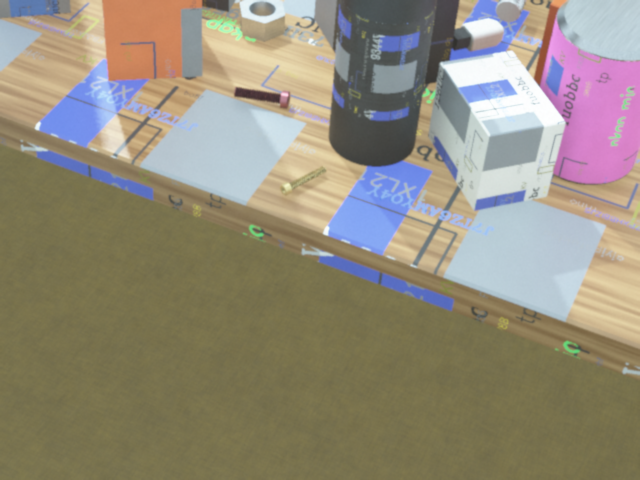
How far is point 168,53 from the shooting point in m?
0.880

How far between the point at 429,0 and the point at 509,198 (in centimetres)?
14.3

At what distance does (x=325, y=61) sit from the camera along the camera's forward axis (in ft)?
3.025

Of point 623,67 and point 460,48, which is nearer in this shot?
point 623,67

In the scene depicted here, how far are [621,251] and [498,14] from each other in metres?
0.248

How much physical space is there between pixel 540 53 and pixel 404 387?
914 mm

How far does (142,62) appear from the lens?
0.882 m

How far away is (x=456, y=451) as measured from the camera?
1.675 metres

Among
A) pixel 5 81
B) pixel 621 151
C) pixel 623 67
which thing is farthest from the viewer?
pixel 5 81

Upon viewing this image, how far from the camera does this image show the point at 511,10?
3.130 feet

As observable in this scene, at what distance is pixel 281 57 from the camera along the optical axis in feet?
3.025

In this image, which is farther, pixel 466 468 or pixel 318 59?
pixel 466 468

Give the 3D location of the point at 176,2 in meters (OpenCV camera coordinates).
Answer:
(-0.097, -0.161, 0.852)

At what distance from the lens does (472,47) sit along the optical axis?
0.936 meters

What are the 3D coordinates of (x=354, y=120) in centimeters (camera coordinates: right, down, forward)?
(2.3, -7.8, 81.9)

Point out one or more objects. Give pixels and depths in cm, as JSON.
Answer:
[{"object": "plug", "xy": [478, 35], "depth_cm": 93.2}, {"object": "nut", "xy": [262, 19], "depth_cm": 92.5}]

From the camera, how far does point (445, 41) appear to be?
88.7 cm

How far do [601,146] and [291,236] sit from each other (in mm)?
209
